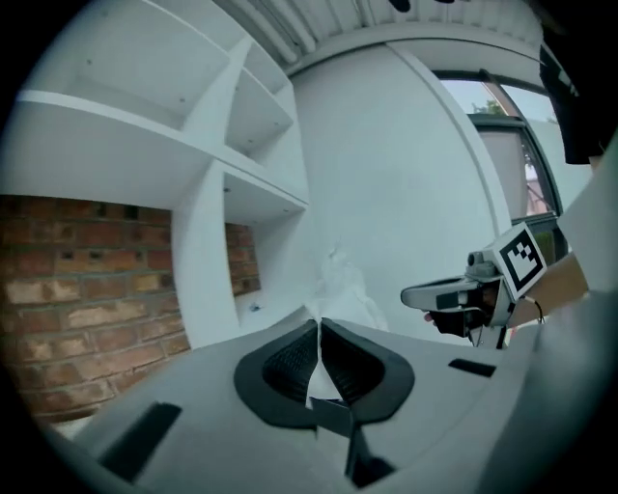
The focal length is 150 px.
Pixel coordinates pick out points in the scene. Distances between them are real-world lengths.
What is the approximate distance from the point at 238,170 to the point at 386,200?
2.038 feet

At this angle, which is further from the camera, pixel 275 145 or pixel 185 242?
pixel 275 145

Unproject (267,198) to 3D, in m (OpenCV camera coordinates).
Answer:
(-0.092, -0.104, 0.295)

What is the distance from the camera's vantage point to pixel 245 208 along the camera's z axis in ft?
1.074

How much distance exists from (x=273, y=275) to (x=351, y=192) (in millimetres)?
528

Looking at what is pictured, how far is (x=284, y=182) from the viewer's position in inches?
12.33

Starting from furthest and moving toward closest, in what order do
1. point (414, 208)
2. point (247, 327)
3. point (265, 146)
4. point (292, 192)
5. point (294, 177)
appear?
1. point (414, 208)
2. point (265, 146)
3. point (294, 177)
4. point (292, 192)
5. point (247, 327)

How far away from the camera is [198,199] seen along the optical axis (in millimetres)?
181

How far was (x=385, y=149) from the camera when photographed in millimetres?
600

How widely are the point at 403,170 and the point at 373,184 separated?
0.162m

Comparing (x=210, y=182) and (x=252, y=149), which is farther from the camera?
(x=252, y=149)

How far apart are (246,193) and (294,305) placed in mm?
240

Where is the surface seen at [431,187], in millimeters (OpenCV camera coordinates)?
(540, -269, 523)

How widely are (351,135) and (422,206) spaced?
1.732 ft

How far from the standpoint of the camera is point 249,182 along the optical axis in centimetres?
22.2

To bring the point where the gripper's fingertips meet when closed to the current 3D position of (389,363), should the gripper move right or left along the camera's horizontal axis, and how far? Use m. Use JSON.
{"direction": "right", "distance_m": 0.025}

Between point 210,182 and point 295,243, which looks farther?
point 295,243

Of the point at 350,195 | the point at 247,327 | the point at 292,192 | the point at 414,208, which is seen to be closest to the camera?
the point at 247,327

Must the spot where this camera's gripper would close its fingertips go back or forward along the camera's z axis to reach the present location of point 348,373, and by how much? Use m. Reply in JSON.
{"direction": "back", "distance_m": 0.041}

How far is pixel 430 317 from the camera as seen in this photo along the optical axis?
0.537 feet

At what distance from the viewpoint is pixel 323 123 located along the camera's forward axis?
0.735 metres

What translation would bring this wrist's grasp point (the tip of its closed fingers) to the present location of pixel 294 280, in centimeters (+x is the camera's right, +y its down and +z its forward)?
(-5.9, 4.5, 31.2)

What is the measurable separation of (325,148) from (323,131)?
128 mm

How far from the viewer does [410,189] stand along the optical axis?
1.844ft

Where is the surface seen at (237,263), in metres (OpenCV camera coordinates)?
(-0.267, 0.060, 0.491)

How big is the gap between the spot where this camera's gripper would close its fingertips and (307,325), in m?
0.019

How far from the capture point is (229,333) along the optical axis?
157mm
